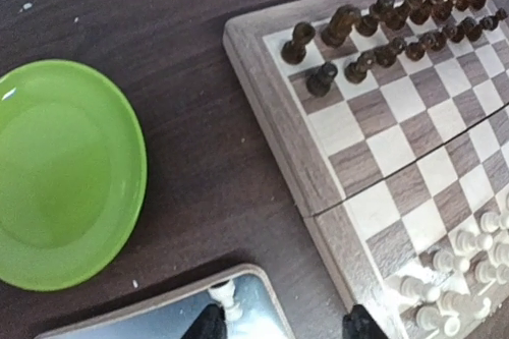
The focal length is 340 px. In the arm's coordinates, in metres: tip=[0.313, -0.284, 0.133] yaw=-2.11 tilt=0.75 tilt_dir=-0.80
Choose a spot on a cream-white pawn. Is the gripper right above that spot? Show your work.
Cream-white pawn: at (430, 319)
Spot straight below the gripper: (242, 280)
Gap right in the image ~ 0.118 m
Gap up in the image ~ -0.032 m
Image right, in the arm's axes = (cos(yaw), sin(yaw)) = (cos(-2.11), sin(-2.11)) = (-0.513, -0.858)
Image up, in the arm's axes = (-sin(yaw), cos(yaw)) = (0.858, -0.513)
Move = gap right * image right + gap up * image up = 0.118 * (-0.513, -0.858) + (-0.032) * (0.858, -0.513) = (-0.088, -0.085) m
Target = tip + move = (0.313, -0.284) + (-0.088, -0.085) = (0.225, -0.369) m
Length of the move = sqrt((-0.088)**2 + (-0.085)**2) = 0.122 m
Lined up (within 0.02 m)? 0.122 >= 0.02, so no
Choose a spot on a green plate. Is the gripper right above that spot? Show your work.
Green plate: at (47, 168)
Spot straight below the gripper: (242, 280)
Gap right in the image ~ -0.135 m
Gap up in the image ~ 0.062 m
Image right, in the arm's axes = (cos(yaw), sin(yaw)) = (cos(-2.11), sin(-2.11)) = (-0.513, -0.858)
Image up, in the arm's axes = (-sin(yaw), cos(yaw)) = (0.858, -0.513)
Move = gap right * image right + gap up * image up = -0.135 * (-0.513, -0.858) + 0.062 * (0.858, -0.513) = (0.122, 0.084) m
Target = tip + move = (0.313, -0.284) + (0.122, 0.084) = (0.435, -0.200) m
Length of the move = sqrt(0.122**2 + 0.084**2) = 0.148 m
Lined up (within 0.02 m)? 0.148 >= 0.02, so no
